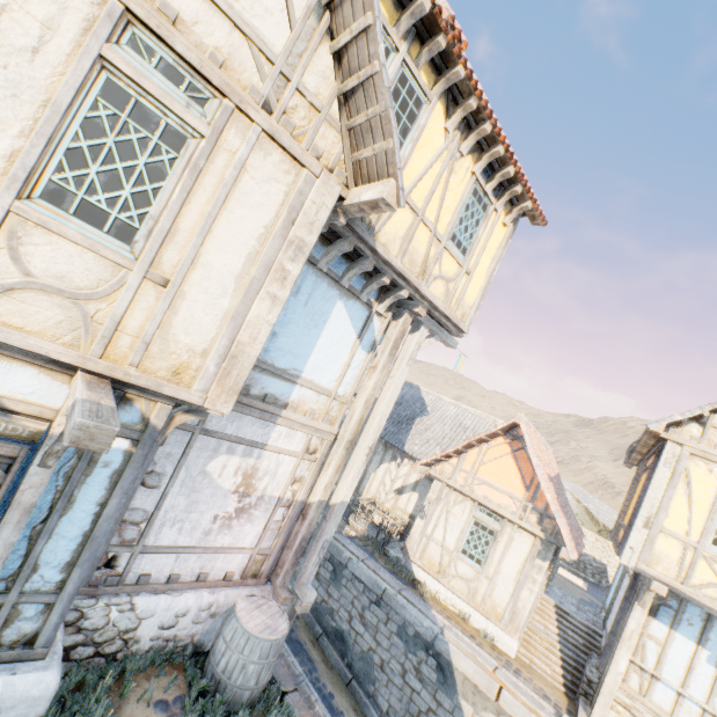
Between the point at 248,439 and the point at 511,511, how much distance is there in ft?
30.7

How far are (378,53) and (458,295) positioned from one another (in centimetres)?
449

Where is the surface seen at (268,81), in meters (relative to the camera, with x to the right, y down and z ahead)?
(-0.96, -2.93, 3.90)

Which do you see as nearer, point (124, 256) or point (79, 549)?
point (124, 256)

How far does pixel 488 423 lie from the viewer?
17.0 meters

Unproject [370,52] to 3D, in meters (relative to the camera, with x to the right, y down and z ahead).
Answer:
(0.12, -3.21, 3.88)

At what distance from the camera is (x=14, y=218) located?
9.43 feet

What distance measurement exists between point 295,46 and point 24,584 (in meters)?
6.19

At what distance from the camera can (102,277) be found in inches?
129

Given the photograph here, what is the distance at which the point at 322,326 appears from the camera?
6.22m

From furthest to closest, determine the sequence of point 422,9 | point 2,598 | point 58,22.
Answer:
point 422,9 → point 2,598 → point 58,22

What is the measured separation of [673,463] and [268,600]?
9297mm

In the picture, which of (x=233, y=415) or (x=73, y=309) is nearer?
(x=73, y=309)

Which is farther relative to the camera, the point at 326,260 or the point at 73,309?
the point at 326,260

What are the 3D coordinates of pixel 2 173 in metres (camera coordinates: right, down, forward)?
(-2.71, -1.41, 2.79)

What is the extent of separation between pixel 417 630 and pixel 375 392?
7.56 metres

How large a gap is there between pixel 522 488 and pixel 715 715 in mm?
5909

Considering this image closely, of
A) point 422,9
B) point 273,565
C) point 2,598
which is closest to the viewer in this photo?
point 2,598

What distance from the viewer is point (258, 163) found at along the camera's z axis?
152 inches

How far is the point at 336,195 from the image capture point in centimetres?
445

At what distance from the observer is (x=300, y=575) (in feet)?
23.8

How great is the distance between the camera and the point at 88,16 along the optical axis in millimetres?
2878

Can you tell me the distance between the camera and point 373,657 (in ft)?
35.0
